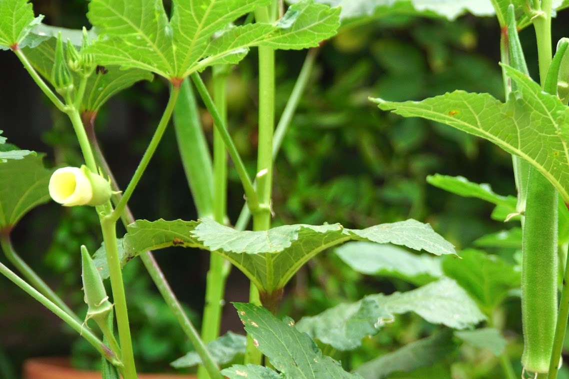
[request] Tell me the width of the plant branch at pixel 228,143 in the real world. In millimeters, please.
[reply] 5
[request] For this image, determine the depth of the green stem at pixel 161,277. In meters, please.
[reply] 0.851
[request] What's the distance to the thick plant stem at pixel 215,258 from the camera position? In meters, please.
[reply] 0.990
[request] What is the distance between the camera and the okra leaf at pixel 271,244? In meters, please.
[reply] 0.735
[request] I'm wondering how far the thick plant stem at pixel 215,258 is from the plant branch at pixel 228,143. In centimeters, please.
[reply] 18.0
